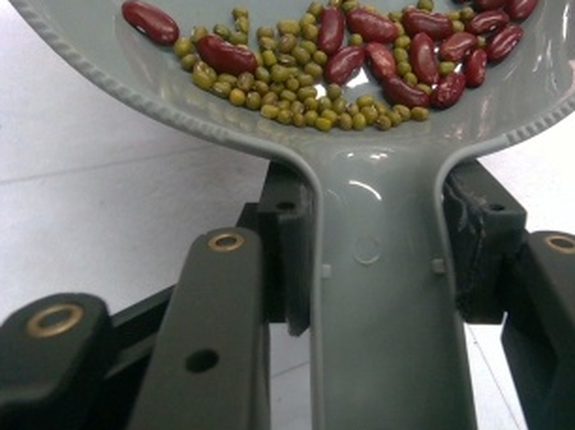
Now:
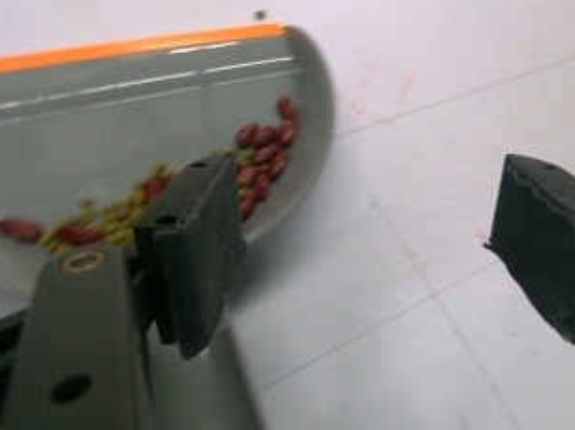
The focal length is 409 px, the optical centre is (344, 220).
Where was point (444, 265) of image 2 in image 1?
hidden
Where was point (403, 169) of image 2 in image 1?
hidden
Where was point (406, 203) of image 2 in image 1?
hidden
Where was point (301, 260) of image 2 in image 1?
hidden
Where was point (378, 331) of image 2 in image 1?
hidden
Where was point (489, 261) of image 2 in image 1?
hidden
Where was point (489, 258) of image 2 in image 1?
hidden
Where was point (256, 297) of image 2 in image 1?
hidden
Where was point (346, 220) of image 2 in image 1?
hidden
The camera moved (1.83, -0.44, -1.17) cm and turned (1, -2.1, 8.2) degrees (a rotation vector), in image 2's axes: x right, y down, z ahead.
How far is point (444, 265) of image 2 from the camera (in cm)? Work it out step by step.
Same point in image 1: hidden, so can't triangulate
Depth ≈ 18.2 cm
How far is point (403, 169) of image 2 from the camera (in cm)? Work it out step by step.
Same point in image 1: hidden, so can't triangulate
Depth ≈ 20.4 cm
